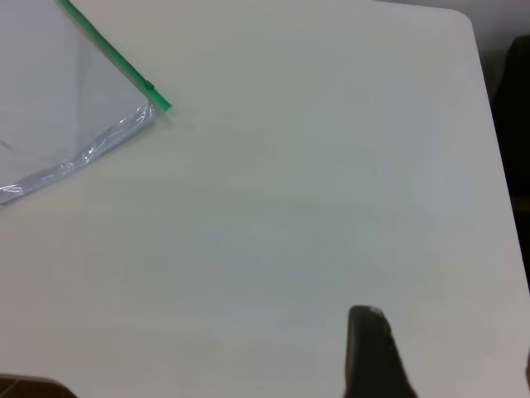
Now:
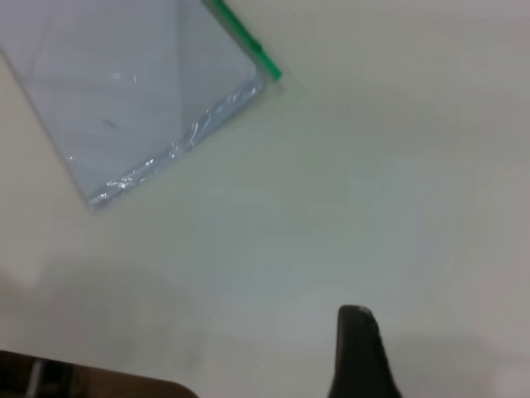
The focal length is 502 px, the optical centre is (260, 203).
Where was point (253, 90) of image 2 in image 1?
[144, 117]
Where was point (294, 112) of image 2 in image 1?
[181, 136]
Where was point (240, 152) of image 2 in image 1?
[131, 166]
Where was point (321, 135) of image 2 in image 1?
[205, 154]
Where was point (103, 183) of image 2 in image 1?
out of view
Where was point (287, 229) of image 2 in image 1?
[174, 228]
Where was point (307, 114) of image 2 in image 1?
[192, 138]
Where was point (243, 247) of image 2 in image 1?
[131, 244]
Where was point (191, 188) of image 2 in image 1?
[82, 195]
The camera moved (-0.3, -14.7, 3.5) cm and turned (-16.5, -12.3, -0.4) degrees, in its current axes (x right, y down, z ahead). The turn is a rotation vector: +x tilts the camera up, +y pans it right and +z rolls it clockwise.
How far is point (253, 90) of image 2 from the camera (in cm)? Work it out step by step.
In image 1: (144, 117)
Lens distortion: small
Without the rotation = (144, 117) rotated by (16.5, 12.3, 0.4) degrees = (250, -40)
Parallax in y = -40 - 90 = -130 px
Pixels from centre = -40 - 203 = -243 px
Depth = (focal length * move down - pixels from centre * move ahead) / parallax = (502 * (-14.7) - (-243) * 3.5) / (-130) = (-7379.4 - (-850.5)) / (-130) = -6528.9 / (-130) = 50.2 cm
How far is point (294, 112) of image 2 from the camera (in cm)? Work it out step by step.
In image 1: (181, 136)
Lens distortion: small
Without the rotation = (181, 136) rotated by (16.5, 12.3, 0.4) degrees = (289, -21)
Parallax in y = -21 - 112 = -133 px
Pixels from centre = -21 - 203 = -224 px
Depth = (focal length * move down - pixels from centre * move ahead) / parallax = (502 * (-14.7) - (-224) * 3.5) / (-133) = (-7379.4 - (-784)) / (-133) = -6595.4 / (-133) = 49.6 cm
